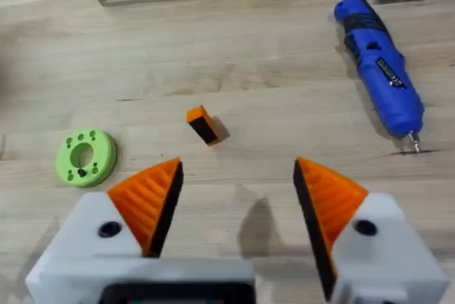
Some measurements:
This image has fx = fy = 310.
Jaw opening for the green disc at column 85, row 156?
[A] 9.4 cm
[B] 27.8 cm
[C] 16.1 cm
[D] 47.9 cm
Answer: A
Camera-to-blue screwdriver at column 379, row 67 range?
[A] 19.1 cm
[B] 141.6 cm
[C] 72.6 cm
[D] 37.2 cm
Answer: D
